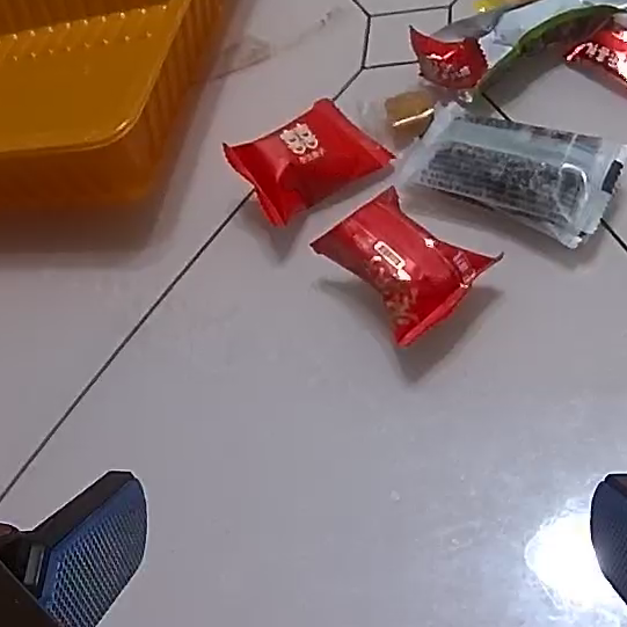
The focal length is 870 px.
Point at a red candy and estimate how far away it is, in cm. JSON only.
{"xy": [418, 275], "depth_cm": 31.7}
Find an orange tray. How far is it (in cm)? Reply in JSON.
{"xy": [26, 71], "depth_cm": 51.6}
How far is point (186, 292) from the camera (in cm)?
37.7
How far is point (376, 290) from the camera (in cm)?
35.4
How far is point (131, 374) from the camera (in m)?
0.357
